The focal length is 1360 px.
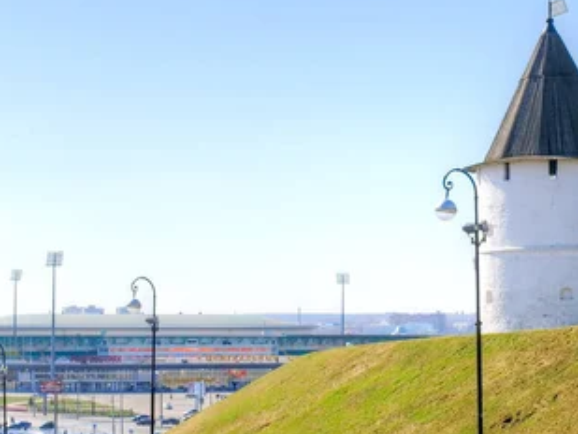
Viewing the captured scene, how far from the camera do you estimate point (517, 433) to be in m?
41.5

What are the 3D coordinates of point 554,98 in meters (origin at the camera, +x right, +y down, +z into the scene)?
(11.08, -4.96, 56.48)

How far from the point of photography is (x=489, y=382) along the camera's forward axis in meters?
47.3

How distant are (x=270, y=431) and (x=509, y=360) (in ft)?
32.7

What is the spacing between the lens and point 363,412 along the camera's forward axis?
49688mm

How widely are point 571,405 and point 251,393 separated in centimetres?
2325

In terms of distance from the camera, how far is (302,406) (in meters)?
54.3

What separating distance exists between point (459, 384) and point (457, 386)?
0.16m

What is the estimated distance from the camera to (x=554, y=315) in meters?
54.8

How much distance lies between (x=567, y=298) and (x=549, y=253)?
1980 millimetres

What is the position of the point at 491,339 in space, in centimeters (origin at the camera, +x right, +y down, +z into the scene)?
(781, 474, 5223)

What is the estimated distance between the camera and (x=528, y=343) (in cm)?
4995

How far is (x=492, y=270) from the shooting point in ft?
185

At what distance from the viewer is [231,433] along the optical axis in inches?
2176

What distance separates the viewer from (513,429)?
1651 inches

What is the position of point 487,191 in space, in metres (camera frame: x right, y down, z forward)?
(8.34, -1.07, 56.99)

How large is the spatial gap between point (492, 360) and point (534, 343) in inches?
64.6
